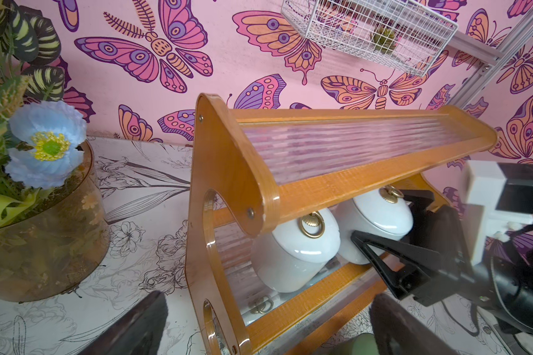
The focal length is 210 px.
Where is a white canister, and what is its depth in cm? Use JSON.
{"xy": [291, 253], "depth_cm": 17.9}
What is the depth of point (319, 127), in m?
0.208
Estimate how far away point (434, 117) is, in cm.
36.1
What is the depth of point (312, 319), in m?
0.376
